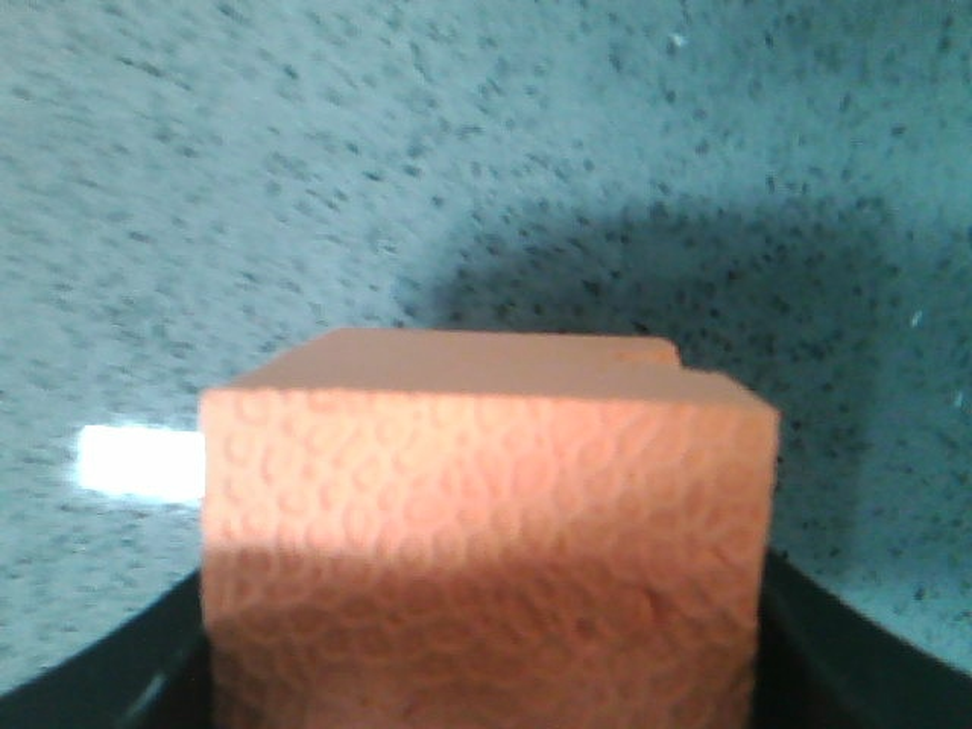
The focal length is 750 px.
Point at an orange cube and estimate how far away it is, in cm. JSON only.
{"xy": [480, 530], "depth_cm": 7.8}
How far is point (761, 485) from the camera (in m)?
0.077
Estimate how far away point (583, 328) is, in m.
0.158
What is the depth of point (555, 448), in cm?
7.7
